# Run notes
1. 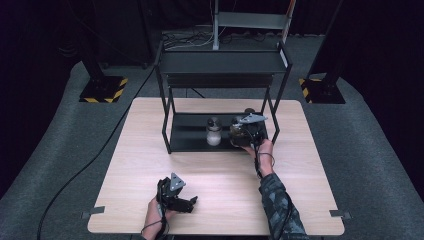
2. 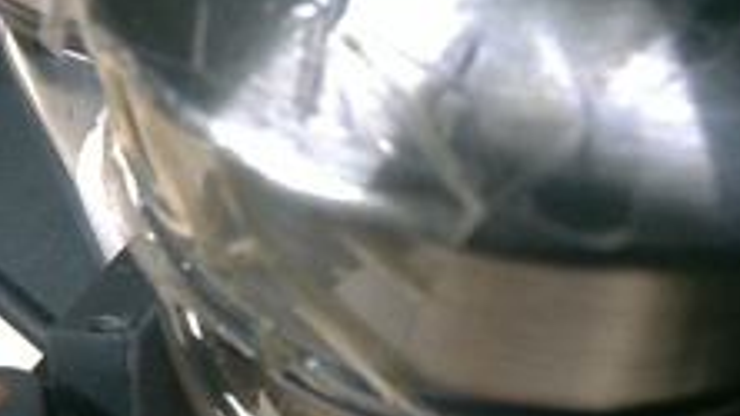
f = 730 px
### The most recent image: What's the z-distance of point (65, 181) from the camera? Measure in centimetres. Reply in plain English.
Somewhere near 24.9 centimeters.

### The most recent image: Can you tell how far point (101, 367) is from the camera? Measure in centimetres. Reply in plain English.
Depth: 7.3 centimeters.

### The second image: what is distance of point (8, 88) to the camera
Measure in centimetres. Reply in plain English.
Point (8, 88) sits about 27.3 centimeters away.

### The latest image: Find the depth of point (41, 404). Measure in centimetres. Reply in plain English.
6.7 centimeters from the camera.

